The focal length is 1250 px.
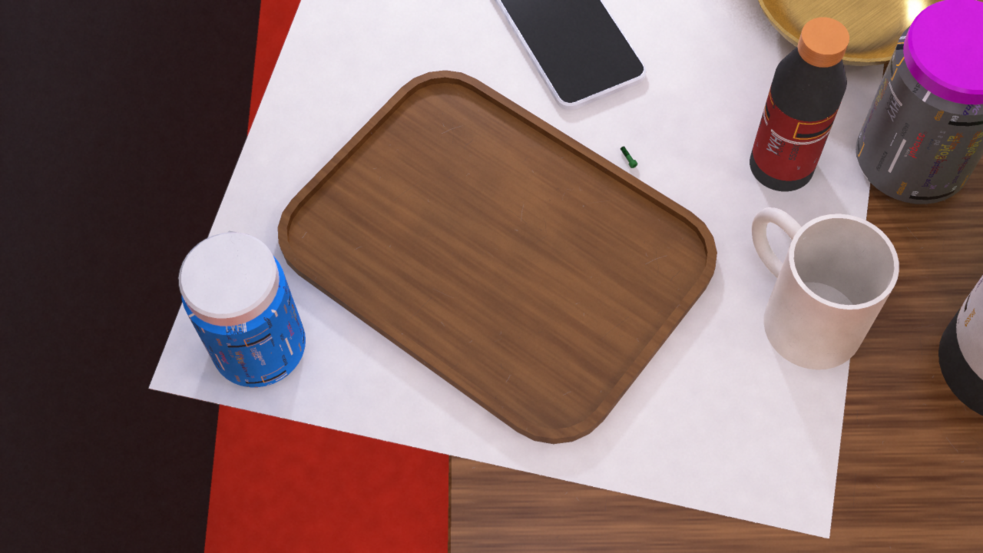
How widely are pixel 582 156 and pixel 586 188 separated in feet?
0.085

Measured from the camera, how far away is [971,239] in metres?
0.892

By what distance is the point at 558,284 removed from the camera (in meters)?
0.878

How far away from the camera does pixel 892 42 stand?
0.965 meters

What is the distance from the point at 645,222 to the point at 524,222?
0.088m

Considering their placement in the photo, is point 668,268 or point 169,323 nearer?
point 668,268

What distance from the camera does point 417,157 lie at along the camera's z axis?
0.931 meters

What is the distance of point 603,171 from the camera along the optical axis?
921 millimetres

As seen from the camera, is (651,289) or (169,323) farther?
(169,323)

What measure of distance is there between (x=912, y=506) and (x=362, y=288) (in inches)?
15.59

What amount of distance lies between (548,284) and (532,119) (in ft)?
0.448

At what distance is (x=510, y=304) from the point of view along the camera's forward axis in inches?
34.33

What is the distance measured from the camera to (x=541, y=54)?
0.966 m

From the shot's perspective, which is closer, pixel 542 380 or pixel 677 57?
pixel 542 380

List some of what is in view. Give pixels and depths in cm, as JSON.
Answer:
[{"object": "bolt", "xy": [629, 157], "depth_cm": 92.4}, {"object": "tray", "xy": [499, 253], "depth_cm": 89.1}]

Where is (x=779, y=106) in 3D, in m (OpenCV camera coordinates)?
(0.193, -0.114, 0.838)

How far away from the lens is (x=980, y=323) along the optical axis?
77.4 centimetres

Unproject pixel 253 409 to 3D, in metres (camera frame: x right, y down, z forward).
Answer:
(-0.161, 0.090, 0.843)
